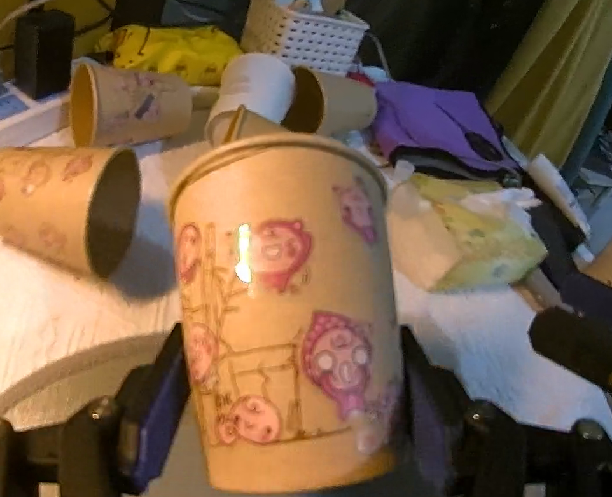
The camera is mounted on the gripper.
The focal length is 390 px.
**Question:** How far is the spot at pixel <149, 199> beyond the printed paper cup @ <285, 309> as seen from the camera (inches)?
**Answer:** 6.8 in

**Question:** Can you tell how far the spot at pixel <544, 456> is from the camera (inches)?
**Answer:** 2.6 in

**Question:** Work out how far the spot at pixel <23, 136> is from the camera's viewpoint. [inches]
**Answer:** 9.3 in

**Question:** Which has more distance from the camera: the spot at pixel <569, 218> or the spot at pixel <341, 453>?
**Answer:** the spot at pixel <569, 218>

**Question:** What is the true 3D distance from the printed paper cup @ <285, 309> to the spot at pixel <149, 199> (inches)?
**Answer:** 8.2 in

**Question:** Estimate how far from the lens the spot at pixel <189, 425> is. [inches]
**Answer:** 6.5 in

